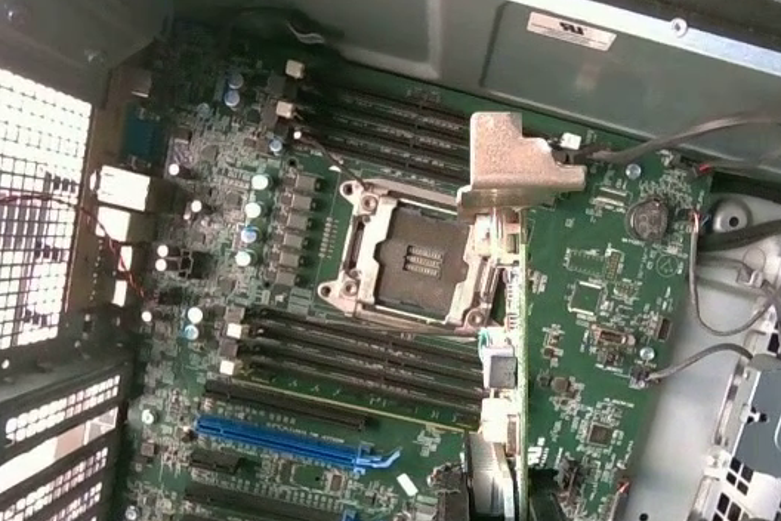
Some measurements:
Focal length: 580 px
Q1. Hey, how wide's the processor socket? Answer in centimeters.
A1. 8.4 centimetres

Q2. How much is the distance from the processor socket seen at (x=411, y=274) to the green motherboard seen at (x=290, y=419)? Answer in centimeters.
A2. 10.6 centimetres

